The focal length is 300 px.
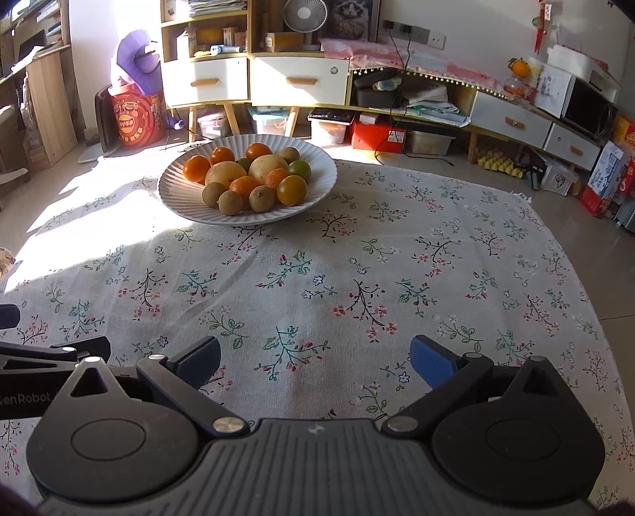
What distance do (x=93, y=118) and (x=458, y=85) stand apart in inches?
74.62

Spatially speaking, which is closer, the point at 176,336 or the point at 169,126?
the point at 176,336

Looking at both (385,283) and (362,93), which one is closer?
(385,283)

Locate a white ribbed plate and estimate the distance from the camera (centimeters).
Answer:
[178,194], 28.9 centimeters

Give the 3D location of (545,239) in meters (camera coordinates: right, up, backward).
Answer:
(0.335, 0.044, -0.332)

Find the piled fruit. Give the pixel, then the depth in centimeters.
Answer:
[248, 176], 29.2 centimeters

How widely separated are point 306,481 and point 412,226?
1.028 feet

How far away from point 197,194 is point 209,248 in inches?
2.98

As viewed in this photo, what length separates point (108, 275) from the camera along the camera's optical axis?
0.241m

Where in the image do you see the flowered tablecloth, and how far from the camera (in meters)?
(397, 253), 0.286 meters

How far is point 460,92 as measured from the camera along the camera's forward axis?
0.966 meters

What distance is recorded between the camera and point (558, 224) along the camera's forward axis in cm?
95.8

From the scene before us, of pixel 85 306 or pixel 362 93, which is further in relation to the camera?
pixel 362 93

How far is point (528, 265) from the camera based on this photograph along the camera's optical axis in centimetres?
29.0

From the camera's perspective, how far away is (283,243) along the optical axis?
0.895ft

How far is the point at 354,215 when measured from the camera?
32.0cm

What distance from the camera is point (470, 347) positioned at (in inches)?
8.41

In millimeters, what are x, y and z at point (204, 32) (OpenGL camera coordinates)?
(-453, 972, -851)

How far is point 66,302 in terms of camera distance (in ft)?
0.687

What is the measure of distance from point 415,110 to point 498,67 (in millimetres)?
601
